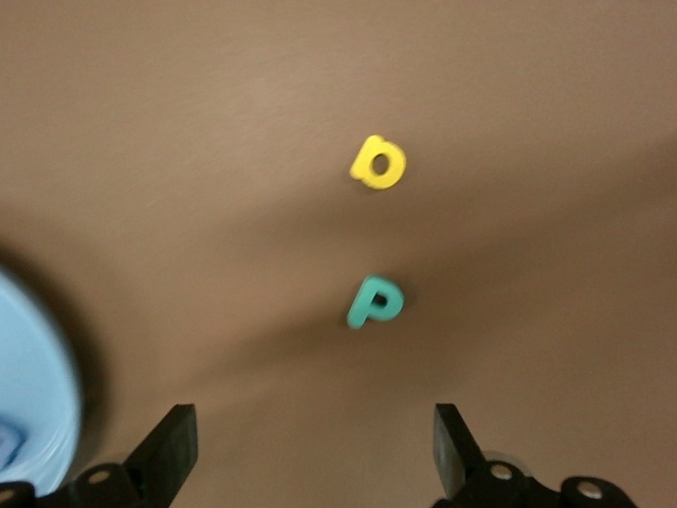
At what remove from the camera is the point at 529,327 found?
24.6cm

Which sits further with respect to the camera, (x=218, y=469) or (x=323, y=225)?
(x=218, y=469)

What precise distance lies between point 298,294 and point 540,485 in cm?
15.7

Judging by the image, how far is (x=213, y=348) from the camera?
0.805 ft

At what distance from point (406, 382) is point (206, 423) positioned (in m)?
0.13

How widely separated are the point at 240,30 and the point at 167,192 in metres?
0.09

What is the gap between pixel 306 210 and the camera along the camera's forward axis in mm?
227

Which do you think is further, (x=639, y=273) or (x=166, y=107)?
(x=639, y=273)

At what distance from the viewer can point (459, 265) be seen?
9.30 inches

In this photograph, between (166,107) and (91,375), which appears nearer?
(166,107)

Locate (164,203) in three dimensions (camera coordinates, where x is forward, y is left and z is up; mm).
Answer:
(225, 98, 30)

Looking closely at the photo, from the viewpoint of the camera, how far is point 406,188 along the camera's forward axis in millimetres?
225

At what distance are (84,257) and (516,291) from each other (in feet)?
0.82

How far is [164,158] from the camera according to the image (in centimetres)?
21.9

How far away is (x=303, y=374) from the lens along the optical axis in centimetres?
25.0

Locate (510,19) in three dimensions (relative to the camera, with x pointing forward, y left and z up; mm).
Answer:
(206, -85, 121)

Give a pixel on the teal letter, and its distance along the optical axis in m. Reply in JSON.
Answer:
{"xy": [372, 302], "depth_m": 0.239}

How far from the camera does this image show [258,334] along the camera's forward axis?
244 mm
